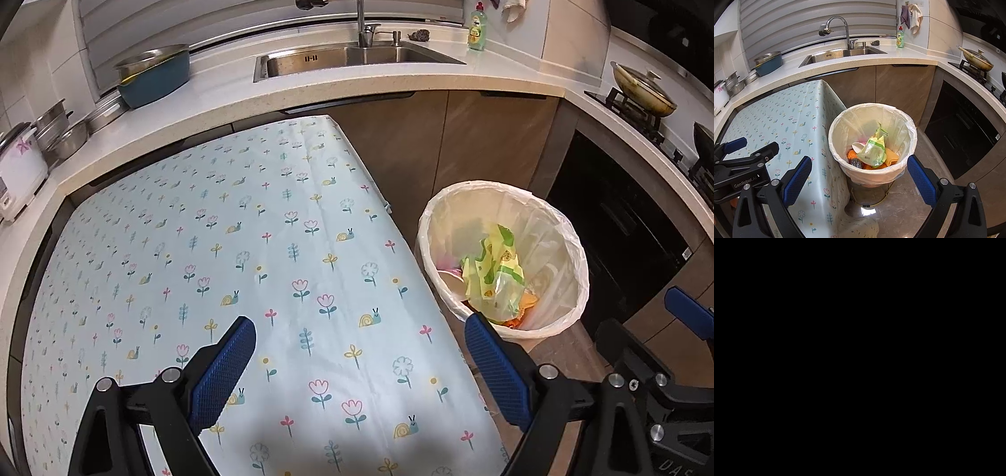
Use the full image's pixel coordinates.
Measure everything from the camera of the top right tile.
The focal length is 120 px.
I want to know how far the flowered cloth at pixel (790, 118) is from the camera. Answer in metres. Around 0.350 metres
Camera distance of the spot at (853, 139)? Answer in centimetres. Around 46.6 centimetres
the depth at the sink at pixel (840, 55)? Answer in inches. Around 37.3 inches
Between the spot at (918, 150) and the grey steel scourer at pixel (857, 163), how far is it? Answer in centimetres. Around 87.5 centimetres
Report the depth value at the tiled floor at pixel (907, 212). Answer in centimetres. Around 63.5 centimetres
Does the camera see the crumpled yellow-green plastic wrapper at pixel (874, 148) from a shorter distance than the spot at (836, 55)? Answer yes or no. Yes
